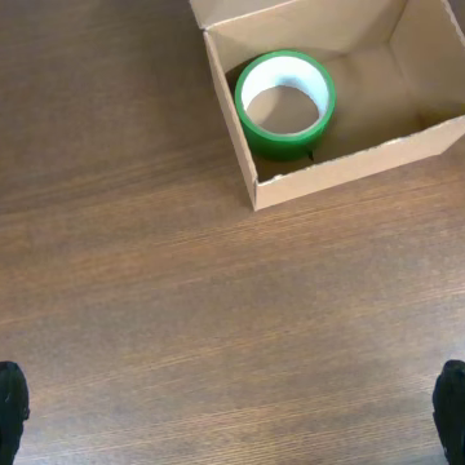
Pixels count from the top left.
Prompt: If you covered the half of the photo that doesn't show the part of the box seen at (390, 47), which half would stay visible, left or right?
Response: right

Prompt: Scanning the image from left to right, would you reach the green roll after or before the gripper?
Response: after

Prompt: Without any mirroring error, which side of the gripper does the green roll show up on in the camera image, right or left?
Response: right

